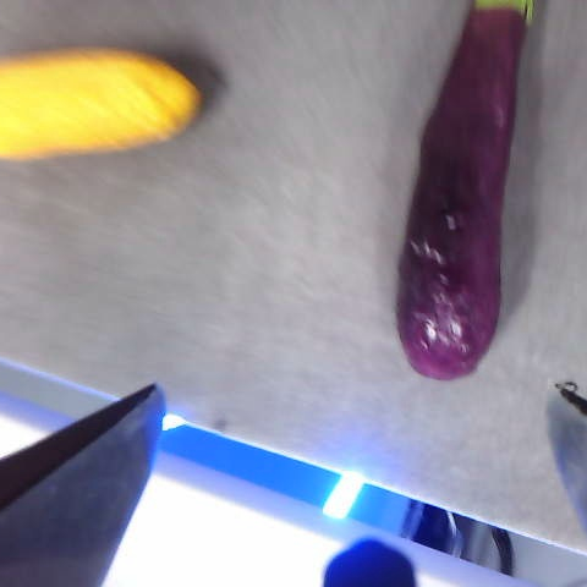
Sliding the dark purple eggplant straight sideways out of the frame, which way is the shorter trip, right or left? -> right
Reading the photo left to right like a line of English text, do you come to the dark purple eggplant after or before the photo's centre? -> after
